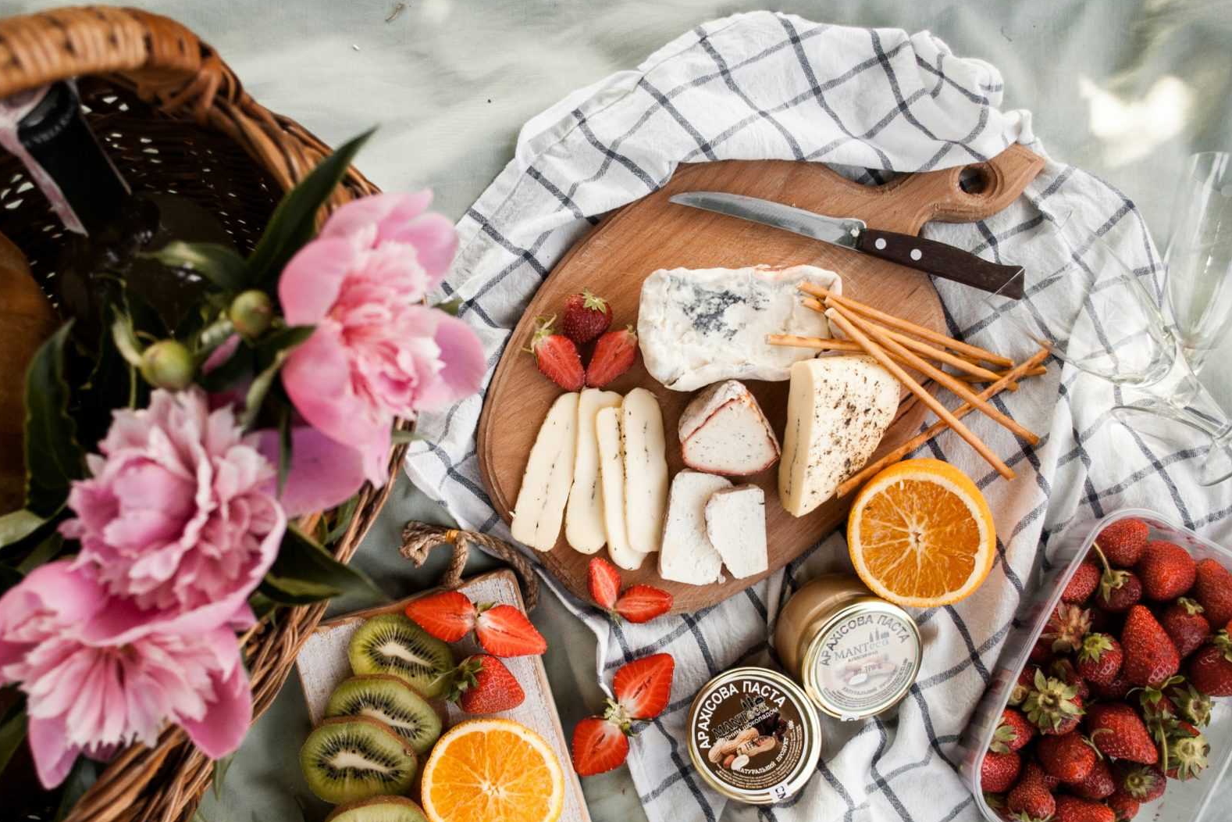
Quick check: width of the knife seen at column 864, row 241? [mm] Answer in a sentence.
The width across the knife seen at column 864, row 241 works out to 16 mm.
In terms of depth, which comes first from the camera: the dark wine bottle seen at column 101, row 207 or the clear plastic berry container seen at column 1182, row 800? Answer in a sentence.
Of the dark wine bottle seen at column 101, row 207 and the clear plastic berry container seen at column 1182, row 800, the lower depth value goes to the dark wine bottle.
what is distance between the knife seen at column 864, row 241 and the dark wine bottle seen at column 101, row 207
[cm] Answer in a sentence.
In the real scene, the knife seen at column 864, row 241 and the dark wine bottle seen at column 101, row 207 are separated by 38.7 cm, point to point.
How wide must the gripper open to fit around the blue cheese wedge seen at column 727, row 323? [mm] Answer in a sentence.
The real-world width of the blue cheese wedge seen at column 727, row 323 is close to 57 mm.
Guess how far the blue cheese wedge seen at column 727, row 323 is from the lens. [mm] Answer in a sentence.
The depth of the blue cheese wedge seen at column 727, row 323 is 666 mm.
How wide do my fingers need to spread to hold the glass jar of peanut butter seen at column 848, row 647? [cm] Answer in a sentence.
In reality, the glass jar of peanut butter seen at column 848, row 647 is 6.4 cm wide.
